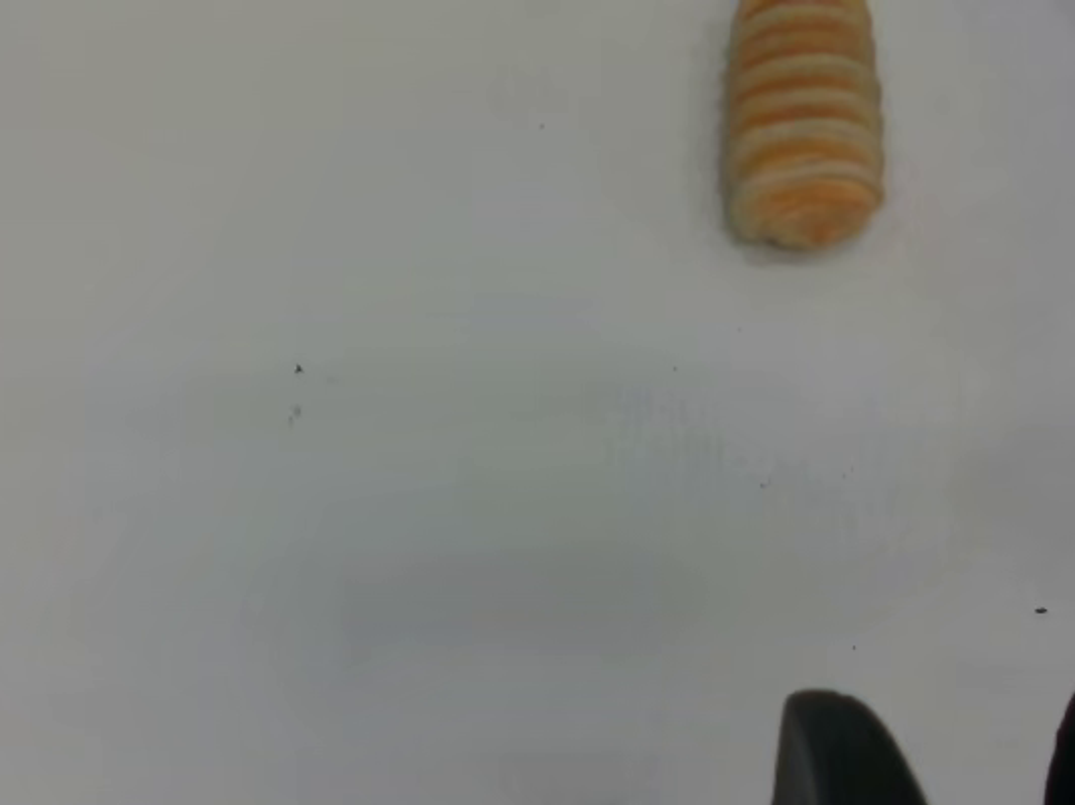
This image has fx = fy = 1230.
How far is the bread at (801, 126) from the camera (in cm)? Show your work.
Real size ≈ 6.5 cm
Edge pixels: (723, 126), (882, 126)
Size in pixels = 882 - 723 = 159 px
Distance = focal length * real size / size in pixels = 1230 * 6.5 / 159 = 50.3 cm
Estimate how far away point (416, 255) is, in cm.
53.7
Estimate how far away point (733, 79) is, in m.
0.546
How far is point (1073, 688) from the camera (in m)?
0.437
